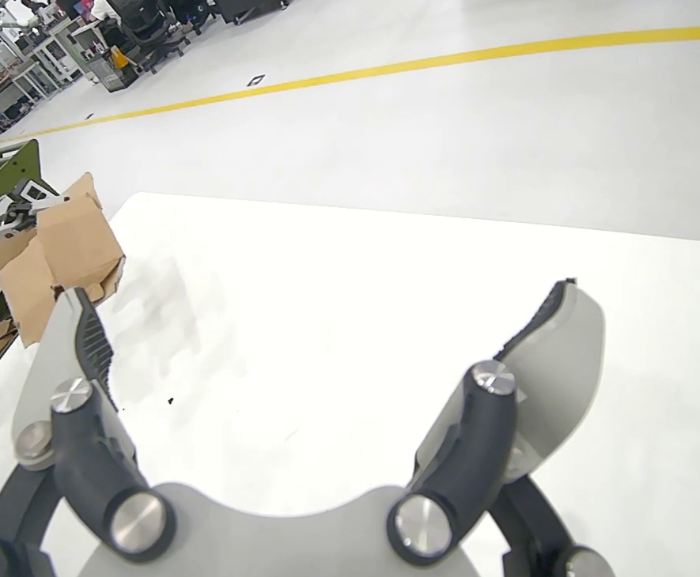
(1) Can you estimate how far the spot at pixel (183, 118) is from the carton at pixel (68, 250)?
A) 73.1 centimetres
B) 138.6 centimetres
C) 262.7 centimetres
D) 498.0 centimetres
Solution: C)
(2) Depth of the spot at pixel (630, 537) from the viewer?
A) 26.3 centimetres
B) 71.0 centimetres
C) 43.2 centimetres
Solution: A)
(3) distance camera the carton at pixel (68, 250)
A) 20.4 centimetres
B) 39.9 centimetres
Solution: B)
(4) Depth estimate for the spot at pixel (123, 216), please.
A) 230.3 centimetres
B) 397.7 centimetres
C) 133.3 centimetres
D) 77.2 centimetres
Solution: D)
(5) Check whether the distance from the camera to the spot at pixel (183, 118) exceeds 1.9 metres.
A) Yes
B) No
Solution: A)
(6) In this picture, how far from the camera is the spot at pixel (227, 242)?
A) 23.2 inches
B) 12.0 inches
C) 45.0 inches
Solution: A)
